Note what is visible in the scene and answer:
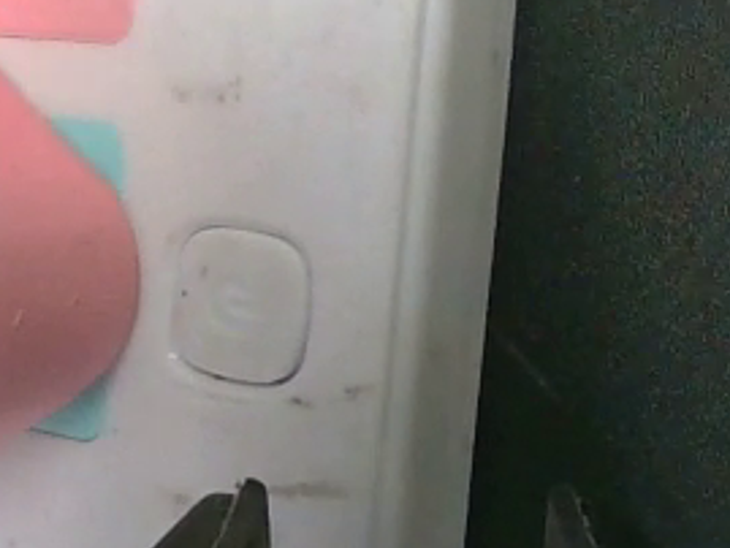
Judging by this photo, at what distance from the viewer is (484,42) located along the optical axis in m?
0.106

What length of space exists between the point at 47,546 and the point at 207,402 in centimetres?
2.5

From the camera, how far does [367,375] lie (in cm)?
10.0

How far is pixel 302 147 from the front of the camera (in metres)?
0.099

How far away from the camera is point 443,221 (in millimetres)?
102

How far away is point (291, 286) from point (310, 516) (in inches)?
0.87

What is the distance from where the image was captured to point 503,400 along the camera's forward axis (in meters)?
0.127

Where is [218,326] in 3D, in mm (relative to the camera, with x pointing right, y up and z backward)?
(-14, -5, -104)

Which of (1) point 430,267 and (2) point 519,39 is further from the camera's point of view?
(2) point 519,39

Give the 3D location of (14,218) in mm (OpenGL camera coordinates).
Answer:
(-30, 5, -94)

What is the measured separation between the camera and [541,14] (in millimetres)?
120

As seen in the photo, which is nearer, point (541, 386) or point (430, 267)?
point (430, 267)

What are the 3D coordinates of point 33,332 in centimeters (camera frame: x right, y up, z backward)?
(-2.9, -0.5, -9.5)

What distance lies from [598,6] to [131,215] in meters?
0.056

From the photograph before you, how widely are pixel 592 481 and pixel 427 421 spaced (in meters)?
0.028

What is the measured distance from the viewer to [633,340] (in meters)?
0.120

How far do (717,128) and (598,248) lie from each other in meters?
0.019

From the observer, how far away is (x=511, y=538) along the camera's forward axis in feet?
0.421

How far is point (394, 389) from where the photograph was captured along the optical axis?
0.329 ft

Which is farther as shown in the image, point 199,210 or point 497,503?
point 497,503
